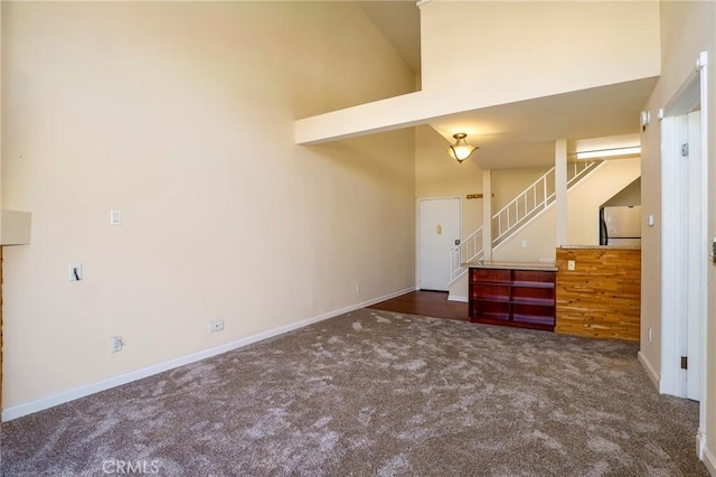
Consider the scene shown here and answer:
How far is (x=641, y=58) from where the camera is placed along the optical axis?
271cm

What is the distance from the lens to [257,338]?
4055mm

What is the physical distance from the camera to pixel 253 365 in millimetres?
3277

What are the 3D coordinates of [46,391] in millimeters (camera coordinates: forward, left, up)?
(2508, 2259, -1107)

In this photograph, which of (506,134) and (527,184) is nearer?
(506,134)

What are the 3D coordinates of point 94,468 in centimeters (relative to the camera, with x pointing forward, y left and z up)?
(182, 139, -121)

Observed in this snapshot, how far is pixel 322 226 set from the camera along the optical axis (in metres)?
5.06

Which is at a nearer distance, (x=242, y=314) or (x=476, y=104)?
(x=476, y=104)

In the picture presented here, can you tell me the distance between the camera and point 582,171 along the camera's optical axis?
20.2ft

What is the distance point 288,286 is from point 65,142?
265 cm

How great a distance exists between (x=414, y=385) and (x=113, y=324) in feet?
8.28

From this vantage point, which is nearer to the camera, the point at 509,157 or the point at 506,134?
the point at 506,134

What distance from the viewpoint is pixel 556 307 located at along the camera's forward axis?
14.4 feet

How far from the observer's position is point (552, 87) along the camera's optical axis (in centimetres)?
299

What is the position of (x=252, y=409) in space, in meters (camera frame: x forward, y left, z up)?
(2.44, 0.75, -1.20)

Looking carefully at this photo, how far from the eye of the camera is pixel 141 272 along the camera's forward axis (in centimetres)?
304

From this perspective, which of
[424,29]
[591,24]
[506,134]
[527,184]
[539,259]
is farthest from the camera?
[527,184]

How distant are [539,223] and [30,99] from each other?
6.09 metres

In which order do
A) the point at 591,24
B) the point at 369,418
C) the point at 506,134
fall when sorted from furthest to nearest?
the point at 506,134 → the point at 591,24 → the point at 369,418

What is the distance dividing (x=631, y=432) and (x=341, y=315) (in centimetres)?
374

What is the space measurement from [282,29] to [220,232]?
9.16 ft

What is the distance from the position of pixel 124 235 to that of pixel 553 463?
11.2 feet

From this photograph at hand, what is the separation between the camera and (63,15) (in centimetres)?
258
